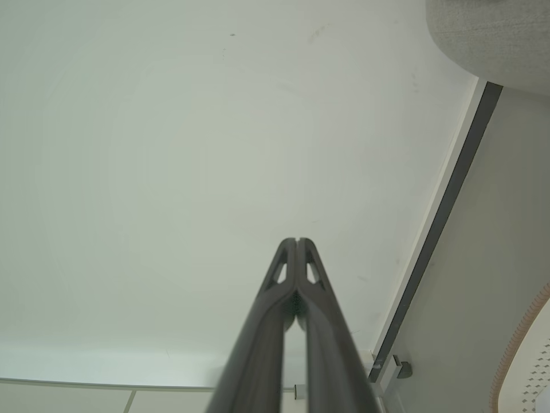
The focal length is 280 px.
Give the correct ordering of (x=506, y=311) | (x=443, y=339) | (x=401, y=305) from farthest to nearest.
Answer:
(x=401, y=305) > (x=443, y=339) > (x=506, y=311)

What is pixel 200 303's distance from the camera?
2.965 ft

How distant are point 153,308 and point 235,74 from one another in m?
0.737

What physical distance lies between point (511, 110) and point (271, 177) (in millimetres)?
551

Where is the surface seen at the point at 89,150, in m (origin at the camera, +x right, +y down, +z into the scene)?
(-0.416, -0.125, 0.675)

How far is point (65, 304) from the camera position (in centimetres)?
89.3

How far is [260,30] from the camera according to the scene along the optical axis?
56.4 centimetres

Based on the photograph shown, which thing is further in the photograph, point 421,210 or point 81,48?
point 421,210

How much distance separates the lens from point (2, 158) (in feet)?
2.219

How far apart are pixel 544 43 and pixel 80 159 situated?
81.0 cm

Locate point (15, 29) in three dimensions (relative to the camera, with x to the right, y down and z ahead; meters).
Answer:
(-0.486, -0.332, 0.560)

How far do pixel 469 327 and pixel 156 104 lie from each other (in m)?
0.883

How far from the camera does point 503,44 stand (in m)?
0.234

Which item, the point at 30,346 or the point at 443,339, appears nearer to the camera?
the point at 443,339

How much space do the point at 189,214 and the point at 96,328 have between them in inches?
22.33

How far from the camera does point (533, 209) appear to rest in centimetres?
48.7

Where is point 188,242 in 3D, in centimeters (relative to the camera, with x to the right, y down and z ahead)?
(-23.9, 10.0, 79.6)

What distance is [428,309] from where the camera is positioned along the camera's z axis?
0.800m

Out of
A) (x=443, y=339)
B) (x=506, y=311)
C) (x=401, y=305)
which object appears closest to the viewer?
(x=506, y=311)

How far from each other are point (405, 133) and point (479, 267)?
0.362 metres

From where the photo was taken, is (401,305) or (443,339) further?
(401,305)

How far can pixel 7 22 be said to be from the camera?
554mm

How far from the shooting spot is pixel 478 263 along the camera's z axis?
617mm
